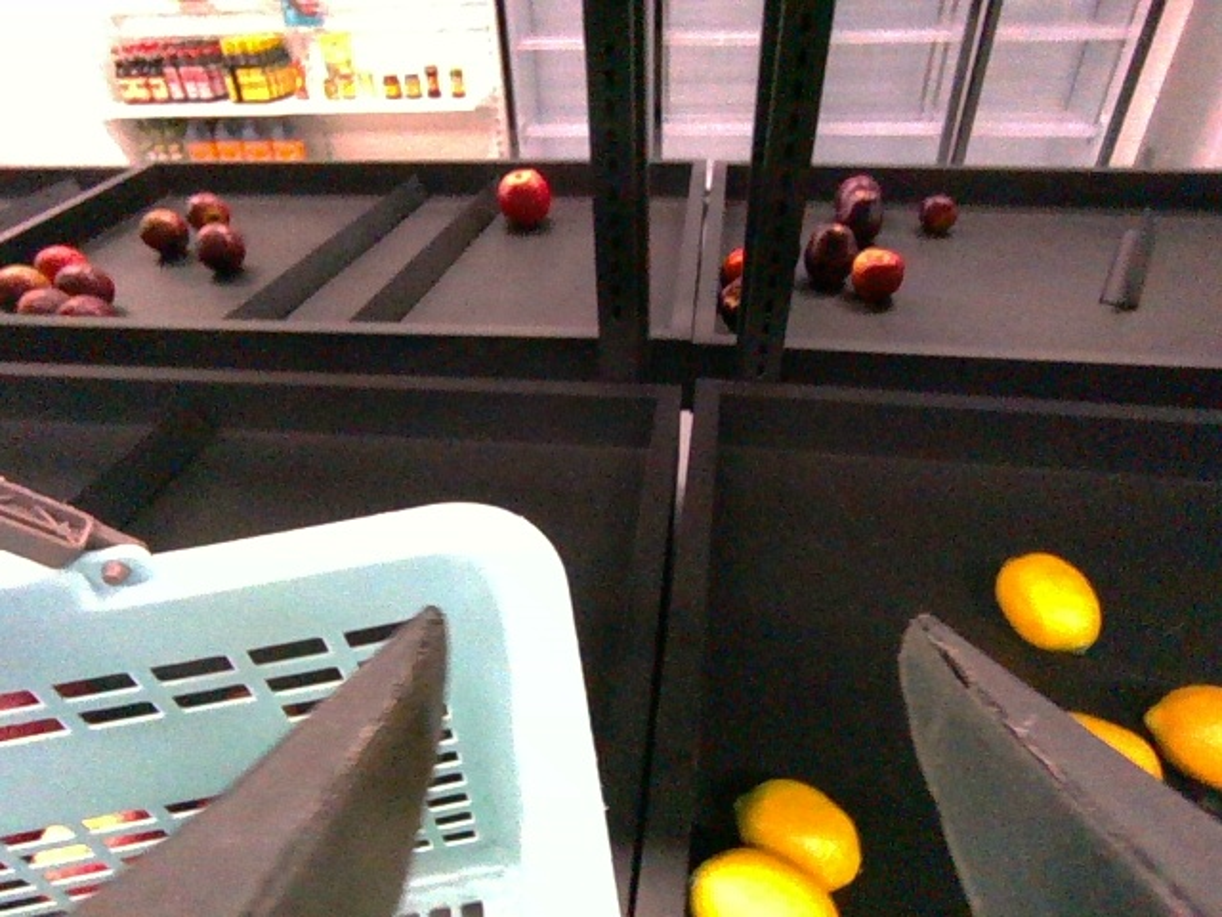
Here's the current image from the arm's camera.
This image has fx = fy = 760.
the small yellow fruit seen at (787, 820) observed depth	476 mm.
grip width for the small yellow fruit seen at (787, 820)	49 mm.
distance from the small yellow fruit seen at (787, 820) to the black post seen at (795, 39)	604 mm.
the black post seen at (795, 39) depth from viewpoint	633 mm.
